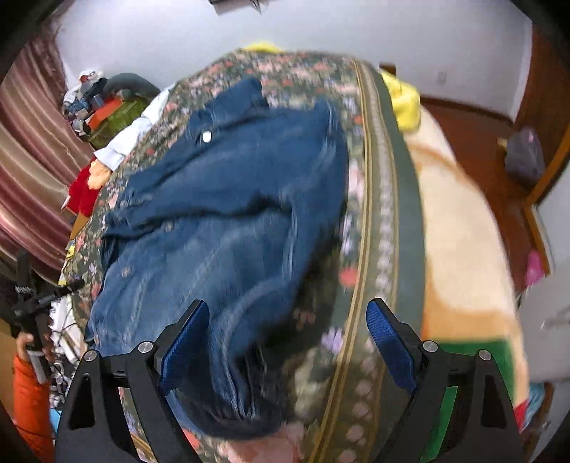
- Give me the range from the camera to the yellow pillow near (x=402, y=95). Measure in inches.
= 13.4
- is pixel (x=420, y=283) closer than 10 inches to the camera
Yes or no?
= yes
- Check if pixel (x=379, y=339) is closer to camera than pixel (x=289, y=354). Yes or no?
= yes
